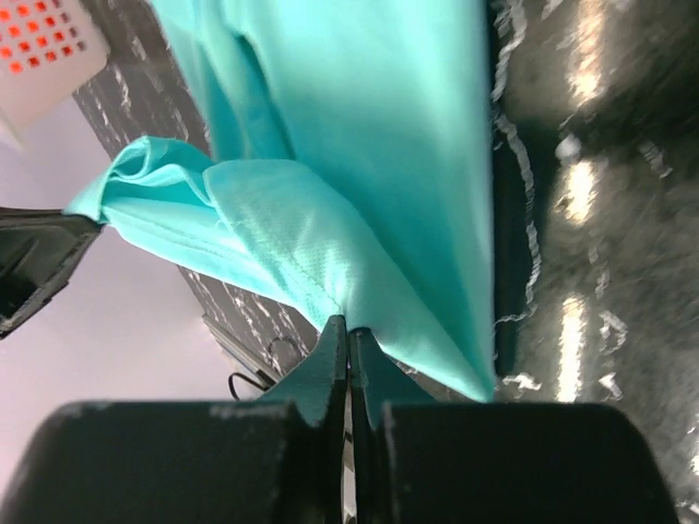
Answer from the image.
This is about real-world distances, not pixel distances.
The segment joining the point at [340, 167] and the point at [477, 281] has a length of eight centimetres.
Of the pair the point at [654, 362] and the point at [52, 67], the one farther out is the point at [52, 67].
Out of the point at [85, 132] and the point at [215, 22], closest to the camera is the point at [215, 22].
The estimated depth of the point at [340, 167] from the camera is twenty centimetres.
